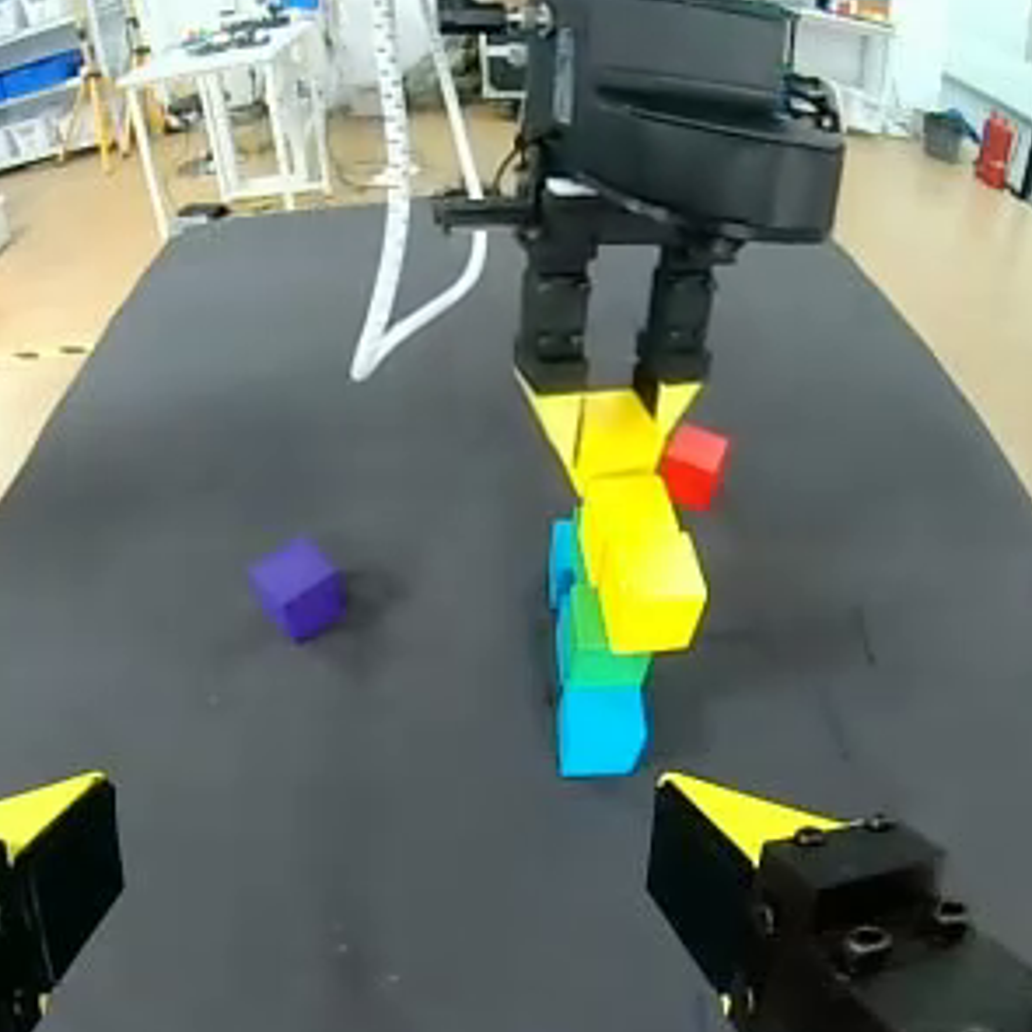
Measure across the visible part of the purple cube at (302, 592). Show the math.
Physical span ~ 4.4 cm
Opposite edges: (272, 554), (331, 628)
Span in the image = sqrt((331 - 272)**2 + (628 - 554)**2) = 95 px
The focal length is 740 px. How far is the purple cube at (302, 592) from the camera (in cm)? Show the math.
Distance = focal length * physical span / span in the image = 740 * 4.4 / 95 = 34.3 cm
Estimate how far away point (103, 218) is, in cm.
283.8
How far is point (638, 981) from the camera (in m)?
0.22
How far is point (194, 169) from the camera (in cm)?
311.6
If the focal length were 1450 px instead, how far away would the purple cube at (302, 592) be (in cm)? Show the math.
Distance = focal length * physical span / span in the image = 1450 * 4.4 / 95 = 67.2 cm
